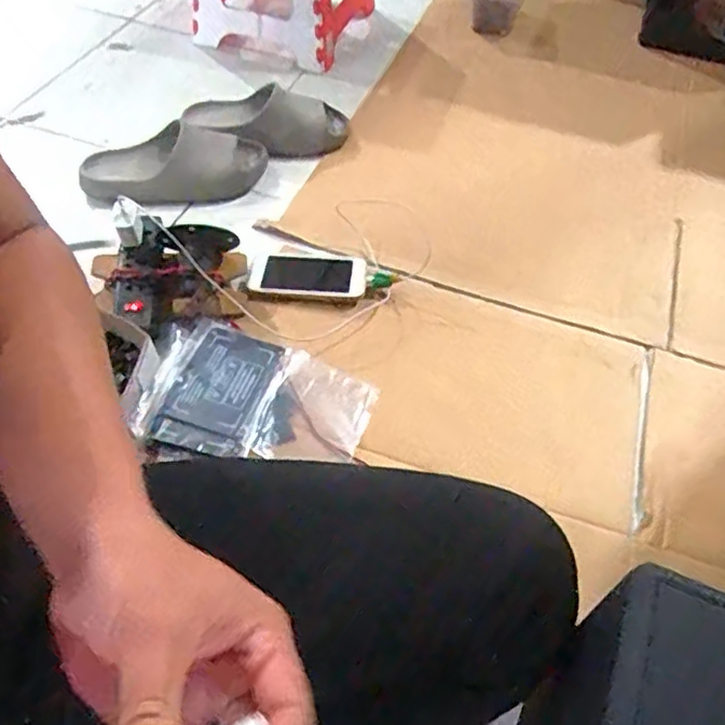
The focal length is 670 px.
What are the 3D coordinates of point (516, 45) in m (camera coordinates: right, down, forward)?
(0.316, -0.651, 1.378)

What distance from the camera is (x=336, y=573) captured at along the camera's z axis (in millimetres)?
501

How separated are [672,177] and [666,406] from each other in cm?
44.9

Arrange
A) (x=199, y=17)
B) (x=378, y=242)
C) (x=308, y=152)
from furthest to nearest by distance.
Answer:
(x=199, y=17)
(x=308, y=152)
(x=378, y=242)

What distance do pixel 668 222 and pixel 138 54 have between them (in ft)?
3.269

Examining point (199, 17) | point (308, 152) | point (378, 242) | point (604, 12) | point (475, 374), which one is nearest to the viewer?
point (475, 374)

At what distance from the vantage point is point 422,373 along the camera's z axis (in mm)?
861

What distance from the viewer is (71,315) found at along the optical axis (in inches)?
15.34

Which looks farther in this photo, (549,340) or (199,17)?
(199,17)

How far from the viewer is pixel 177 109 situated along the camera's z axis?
1244mm

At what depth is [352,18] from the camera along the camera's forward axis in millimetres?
1356

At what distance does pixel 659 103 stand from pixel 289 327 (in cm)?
89.9

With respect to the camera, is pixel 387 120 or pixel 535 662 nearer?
pixel 535 662

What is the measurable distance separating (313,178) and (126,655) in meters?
0.877

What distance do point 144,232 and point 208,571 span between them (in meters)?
0.682

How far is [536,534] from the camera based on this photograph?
479 millimetres

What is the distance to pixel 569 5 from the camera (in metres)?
1.485

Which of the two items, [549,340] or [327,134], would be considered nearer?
[549,340]

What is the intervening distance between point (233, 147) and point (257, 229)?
14.7 cm

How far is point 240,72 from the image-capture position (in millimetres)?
1235

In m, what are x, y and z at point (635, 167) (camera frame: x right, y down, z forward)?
(0.462, -0.329, 1.131)

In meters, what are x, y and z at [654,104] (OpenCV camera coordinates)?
(0.553, -0.490, 1.269)

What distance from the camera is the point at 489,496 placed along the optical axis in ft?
1.612
